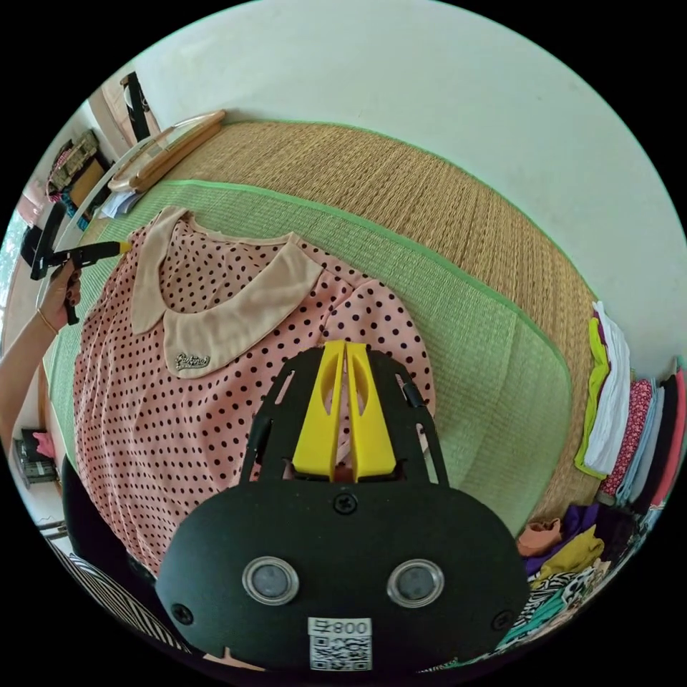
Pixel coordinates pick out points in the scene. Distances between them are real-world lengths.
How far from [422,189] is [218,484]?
461 mm

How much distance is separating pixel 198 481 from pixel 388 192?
1.421 feet

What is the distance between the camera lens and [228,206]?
0.22 m

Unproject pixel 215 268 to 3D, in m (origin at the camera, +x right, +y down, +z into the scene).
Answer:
(-0.152, -0.095, 0.201)

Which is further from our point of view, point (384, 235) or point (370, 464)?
point (384, 235)

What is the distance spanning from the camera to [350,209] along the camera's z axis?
219mm

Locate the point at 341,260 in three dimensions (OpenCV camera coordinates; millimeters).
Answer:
(0, -93, 202)

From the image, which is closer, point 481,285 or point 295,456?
point 295,456

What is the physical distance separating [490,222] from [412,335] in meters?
0.25

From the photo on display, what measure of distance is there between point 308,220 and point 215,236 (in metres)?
0.13

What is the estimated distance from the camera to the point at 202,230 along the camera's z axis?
0.21 meters

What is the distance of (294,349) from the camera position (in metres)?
0.19

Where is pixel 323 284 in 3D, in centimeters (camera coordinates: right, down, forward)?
(-1.8, -6.4, 19.3)

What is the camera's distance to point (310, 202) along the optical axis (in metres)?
0.22

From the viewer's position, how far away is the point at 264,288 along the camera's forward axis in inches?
7.38

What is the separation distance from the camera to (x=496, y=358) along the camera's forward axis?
7.53 inches

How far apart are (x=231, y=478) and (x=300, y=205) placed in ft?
1.09

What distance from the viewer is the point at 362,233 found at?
21.3 cm

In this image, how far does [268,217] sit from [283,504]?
286 millimetres

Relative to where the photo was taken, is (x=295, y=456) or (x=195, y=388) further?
(x=195, y=388)

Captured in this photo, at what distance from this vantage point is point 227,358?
0.601ft
